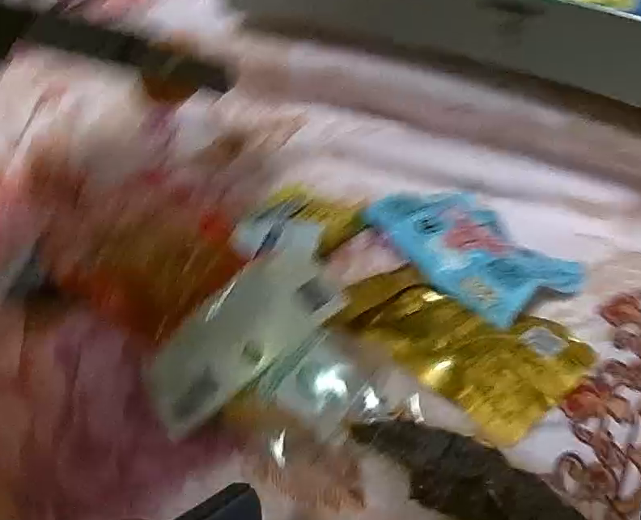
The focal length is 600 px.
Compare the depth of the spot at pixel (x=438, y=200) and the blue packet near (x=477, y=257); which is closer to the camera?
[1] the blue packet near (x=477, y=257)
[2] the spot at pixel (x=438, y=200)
1
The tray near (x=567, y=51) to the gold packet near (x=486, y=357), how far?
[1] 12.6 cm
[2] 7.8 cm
1
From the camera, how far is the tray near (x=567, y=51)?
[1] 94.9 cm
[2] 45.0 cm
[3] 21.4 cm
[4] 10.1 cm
3
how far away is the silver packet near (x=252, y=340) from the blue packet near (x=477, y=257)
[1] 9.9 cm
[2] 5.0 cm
1
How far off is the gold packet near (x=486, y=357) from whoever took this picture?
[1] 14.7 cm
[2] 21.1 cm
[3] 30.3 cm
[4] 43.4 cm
2
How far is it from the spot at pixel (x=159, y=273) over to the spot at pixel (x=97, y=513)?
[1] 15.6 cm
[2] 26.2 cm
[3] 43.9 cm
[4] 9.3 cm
4
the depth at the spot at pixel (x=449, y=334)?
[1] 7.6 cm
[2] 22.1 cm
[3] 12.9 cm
2
